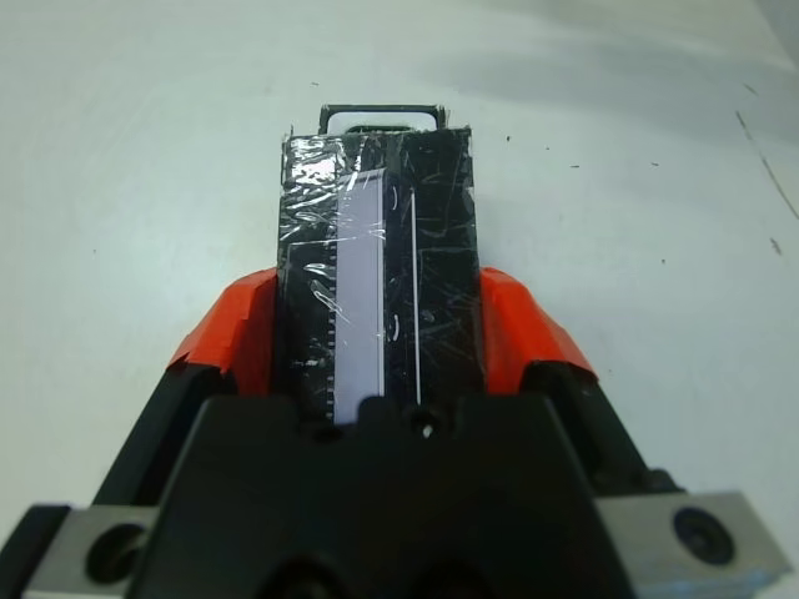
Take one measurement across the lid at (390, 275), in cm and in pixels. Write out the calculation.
Actual size ≈ 5.8 cm
Endpoints: (280, 281), (478, 272)
Size in the image = √((478 − 280)² + (281 − 272)²) = 198 px
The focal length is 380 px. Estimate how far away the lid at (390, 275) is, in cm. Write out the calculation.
Depth = focal length × actual size ÷ size in the image = 380 × 5.8 ÷ 198 = 11.1 cm
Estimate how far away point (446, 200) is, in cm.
11.4
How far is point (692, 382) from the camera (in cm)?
13.1
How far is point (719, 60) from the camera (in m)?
0.201
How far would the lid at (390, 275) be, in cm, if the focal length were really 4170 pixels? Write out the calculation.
Depth = focal length × actual size ÷ size in the image = 4170 × 5.8 ÷ 198 = 122.2 cm
